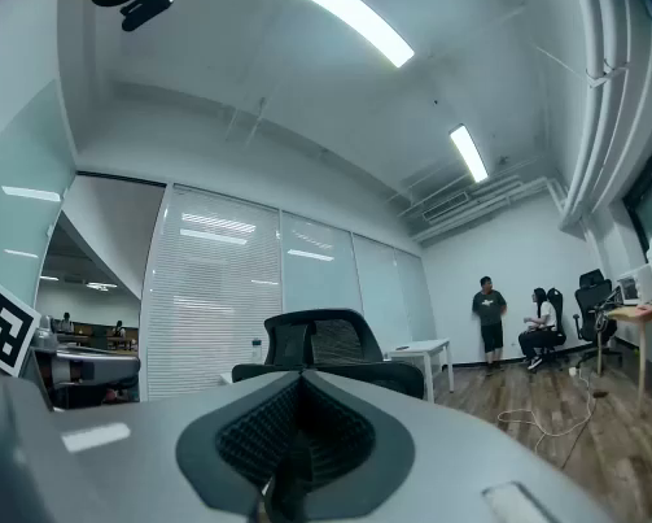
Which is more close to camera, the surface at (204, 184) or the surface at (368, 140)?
The surface at (204, 184) is the nearer one.
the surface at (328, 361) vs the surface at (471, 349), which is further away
I'd go with the surface at (471, 349).
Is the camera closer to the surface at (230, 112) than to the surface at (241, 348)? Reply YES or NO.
NO
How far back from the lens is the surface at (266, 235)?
1.84 metres.
